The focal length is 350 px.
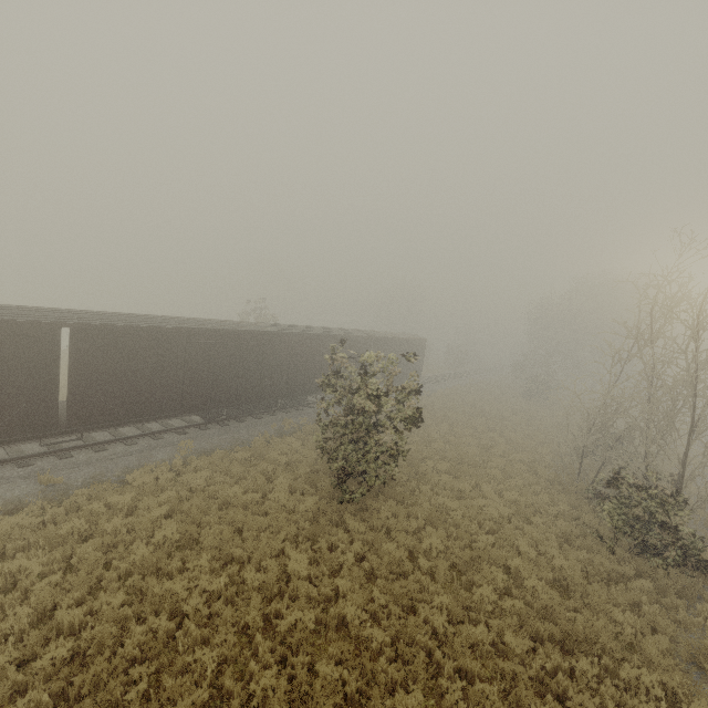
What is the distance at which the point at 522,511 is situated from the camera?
42.4 feet

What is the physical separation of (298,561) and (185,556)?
295 centimetres

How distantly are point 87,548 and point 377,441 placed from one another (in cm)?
833

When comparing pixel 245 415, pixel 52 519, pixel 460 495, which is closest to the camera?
pixel 52 519

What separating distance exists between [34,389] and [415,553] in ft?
40.5

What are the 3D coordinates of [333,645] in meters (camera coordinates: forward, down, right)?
(7.01, 5.77, -0.41)

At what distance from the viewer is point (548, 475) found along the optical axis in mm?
17234

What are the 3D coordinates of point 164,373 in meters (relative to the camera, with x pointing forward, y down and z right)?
(13.89, 0.76, -7.44)

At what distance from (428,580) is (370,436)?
4.53m

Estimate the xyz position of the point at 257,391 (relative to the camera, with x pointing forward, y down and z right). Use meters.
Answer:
(17.78, 1.86, -4.86)

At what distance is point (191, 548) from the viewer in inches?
380

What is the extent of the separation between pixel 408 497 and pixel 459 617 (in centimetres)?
540

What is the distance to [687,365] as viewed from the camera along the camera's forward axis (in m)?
11.4

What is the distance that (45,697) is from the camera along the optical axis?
550 cm

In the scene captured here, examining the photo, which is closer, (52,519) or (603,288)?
(52,519)

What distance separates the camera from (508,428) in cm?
2505

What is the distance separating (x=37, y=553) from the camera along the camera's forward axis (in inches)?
336

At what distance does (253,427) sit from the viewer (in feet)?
58.9

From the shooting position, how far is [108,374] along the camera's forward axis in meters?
12.3

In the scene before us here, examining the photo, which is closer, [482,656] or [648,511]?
[482,656]

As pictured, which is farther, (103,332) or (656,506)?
(103,332)

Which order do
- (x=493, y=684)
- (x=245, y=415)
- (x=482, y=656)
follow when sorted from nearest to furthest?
(x=493, y=684), (x=482, y=656), (x=245, y=415)
